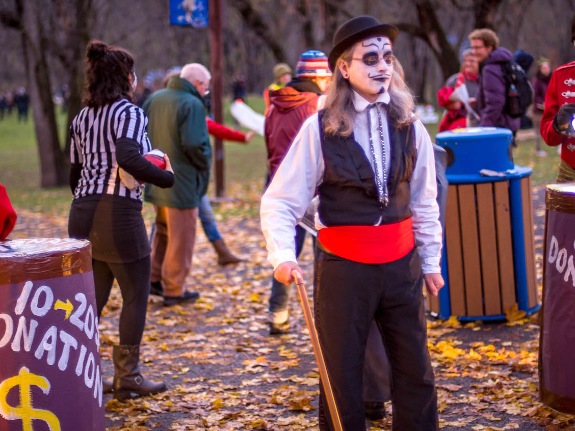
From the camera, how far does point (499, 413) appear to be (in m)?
4.90

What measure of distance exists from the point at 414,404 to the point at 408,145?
1163mm

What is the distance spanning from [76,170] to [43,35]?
509 inches

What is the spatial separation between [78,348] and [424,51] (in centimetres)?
3926

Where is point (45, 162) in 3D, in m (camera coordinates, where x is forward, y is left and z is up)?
(18.56, 5.18, 1.14)

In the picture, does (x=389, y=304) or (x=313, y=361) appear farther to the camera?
(x=313, y=361)

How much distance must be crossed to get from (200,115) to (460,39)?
80.9ft

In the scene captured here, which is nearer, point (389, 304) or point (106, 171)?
point (389, 304)

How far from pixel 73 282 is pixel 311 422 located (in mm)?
1786

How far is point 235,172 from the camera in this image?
20.7 meters

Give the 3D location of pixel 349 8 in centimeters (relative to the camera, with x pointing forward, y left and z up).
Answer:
(2926, -211, 699)

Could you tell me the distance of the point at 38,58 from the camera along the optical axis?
1723 cm

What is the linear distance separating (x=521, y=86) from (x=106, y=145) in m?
4.67

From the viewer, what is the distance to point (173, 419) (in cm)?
518

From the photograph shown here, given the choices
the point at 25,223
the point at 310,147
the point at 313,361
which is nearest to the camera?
the point at 310,147

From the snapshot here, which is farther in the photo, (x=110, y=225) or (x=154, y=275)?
(x=154, y=275)

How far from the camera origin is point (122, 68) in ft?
16.9

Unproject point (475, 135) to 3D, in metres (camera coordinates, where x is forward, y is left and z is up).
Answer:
(6.42, -1.39, 0.59)

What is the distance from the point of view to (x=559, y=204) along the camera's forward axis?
4564mm

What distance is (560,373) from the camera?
464 cm

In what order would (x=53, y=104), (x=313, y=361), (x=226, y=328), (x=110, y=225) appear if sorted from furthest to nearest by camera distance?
(x=53, y=104)
(x=226, y=328)
(x=313, y=361)
(x=110, y=225)

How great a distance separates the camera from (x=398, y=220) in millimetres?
3815

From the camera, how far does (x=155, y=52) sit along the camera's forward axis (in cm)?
5700
